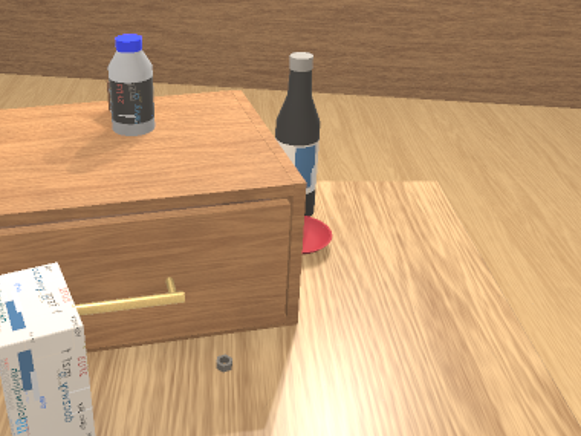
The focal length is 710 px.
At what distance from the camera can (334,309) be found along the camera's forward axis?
84.5 centimetres

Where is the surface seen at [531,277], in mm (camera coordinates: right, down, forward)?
(741, 180, 2365)

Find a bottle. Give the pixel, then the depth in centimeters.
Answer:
(300, 124), 94.3 centimeters

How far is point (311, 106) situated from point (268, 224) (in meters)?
0.275

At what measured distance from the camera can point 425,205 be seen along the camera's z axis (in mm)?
1069

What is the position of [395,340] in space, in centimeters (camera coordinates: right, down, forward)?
(11.1, 13.2, 80.7)

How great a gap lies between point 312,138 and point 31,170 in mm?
389

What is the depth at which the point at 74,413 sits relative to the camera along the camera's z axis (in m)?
0.583

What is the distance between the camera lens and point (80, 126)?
82.5cm

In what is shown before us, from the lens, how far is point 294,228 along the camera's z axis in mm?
749

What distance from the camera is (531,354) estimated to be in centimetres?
80.4

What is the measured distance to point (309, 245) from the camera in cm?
95.2

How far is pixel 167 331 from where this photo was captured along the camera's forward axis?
29.65 inches
